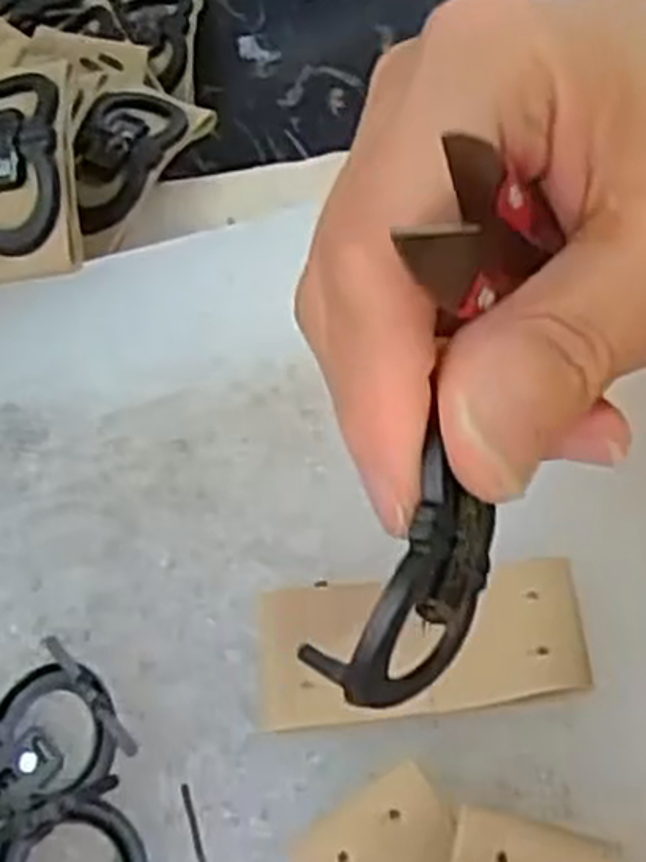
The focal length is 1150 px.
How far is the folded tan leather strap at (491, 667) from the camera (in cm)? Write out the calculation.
Edge pixels: (259, 663), (584, 625)
Actual span ≈ 6.4 cm
Apparent span = √((584 − 259)² + (663 − 625)²) = 327 px
Distance from the camera = focal length × actual span ÷ apparent span = 1150 × 6.4 ÷ 327 = 22.5 cm
